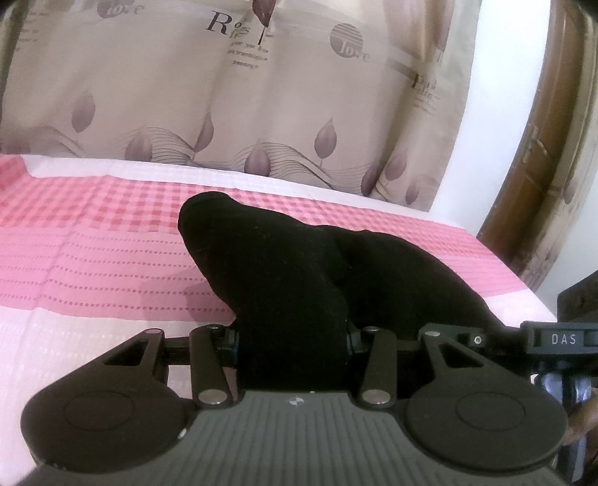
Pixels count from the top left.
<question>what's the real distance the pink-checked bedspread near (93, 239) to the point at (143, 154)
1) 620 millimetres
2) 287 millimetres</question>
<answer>2)</answer>
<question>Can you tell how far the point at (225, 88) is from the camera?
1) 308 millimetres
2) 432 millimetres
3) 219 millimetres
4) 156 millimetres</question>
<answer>2)</answer>
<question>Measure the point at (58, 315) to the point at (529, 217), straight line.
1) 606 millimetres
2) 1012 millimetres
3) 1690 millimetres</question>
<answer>3)</answer>
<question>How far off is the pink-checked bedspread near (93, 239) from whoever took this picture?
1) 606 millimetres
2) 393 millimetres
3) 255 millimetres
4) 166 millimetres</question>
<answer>3)</answer>
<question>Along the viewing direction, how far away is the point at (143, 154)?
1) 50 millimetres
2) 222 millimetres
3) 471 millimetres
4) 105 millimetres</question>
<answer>3)</answer>
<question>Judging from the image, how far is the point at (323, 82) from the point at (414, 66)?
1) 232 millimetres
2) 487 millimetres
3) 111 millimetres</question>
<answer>1)</answer>
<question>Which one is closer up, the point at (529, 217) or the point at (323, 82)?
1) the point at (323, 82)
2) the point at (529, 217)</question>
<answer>1)</answer>
